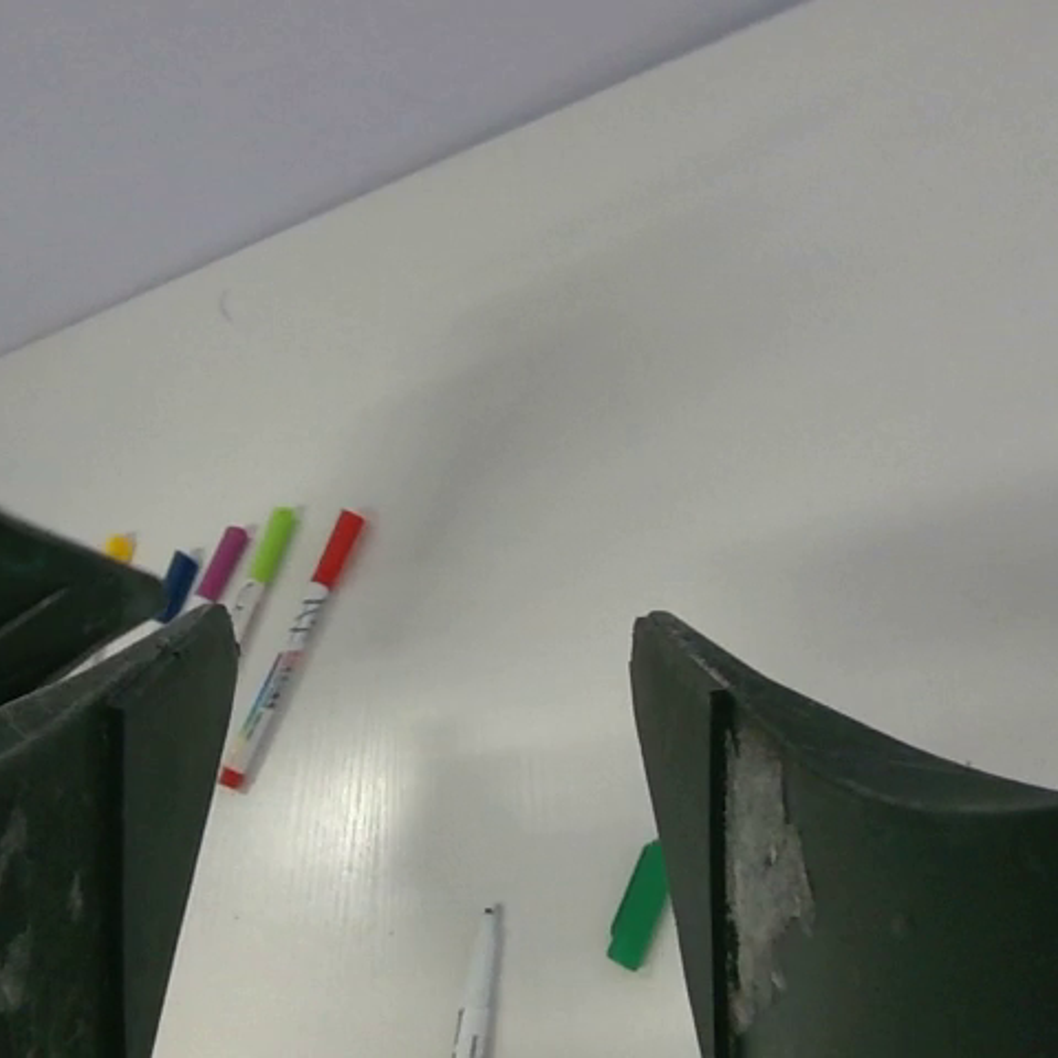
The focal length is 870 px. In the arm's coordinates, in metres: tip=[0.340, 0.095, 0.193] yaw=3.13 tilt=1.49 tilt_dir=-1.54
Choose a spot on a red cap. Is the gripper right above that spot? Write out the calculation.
Red cap: pixel (349, 527)
Spot straight below the gripper: (714, 850)
Offset right in the picture: about -0.149 m
Offset up in the picture: about 0.165 m
Picture right, in the arm's axes = (cos(yaw), sin(yaw)) = (cos(3.13), sin(3.13)) = (-1.000, 0.012)
Picture up, in the arm's axes = (-sin(yaw), cos(yaw)) = (-0.012, -1.000)
Move = offset right * picture right + offset up * picture up = -0.149 * (-1.000, 0.012) + 0.165 * (-0.012, -1.000) = (0.147, -0.167) m
Target = tip + move = (0.340, 0.095) + (0.147, -0.167) = (0.487, -0.072) m
Length of the move = sqrt(0.147^2 + (-0.167)^2) = 0.222 m
Lined up (within 0.02 m)? 0.222 >= 0.02, so no
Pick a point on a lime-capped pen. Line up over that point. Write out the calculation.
Lime-capped pen: pixel (281, 527)
Spot straight below the gripper: (714, 850)
Offset right in the picture: about -0.193 m
Offset up in the picture: about 0.179 m
Picture right, in the arm's axes = (cos(yaw), sin(yaw)) = (cos(3.13), sin(3.13)) = (-1.000, 0.012)
Picture up, in the arm's axes = (-sin(yaw), cos(yaw)) = (-0.012, -1.000)
Move = offset right * picture right + offset up * picture up = -0.193 * (-1.000, 0.012) + 0.179 * (-0.012, -1.000) = (0.191, -0.181) m
Target = tip + move = (0.340, 0.095) + (0.191, -0.181) = (0.531, -0.086) m
Length of the move = sqrt(0.191^2 + (-0.181)^2) = 0.263 m
Lined up to begin with (within 0.02 m)? 0.263 >= 0.02, so no
